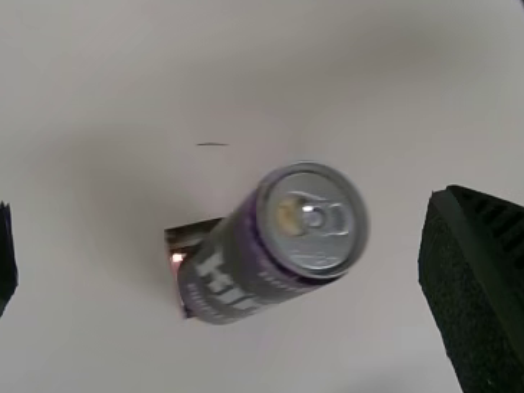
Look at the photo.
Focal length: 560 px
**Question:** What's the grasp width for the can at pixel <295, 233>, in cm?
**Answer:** 5.1 cm

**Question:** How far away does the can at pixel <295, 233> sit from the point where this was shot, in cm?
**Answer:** 24.8 cm

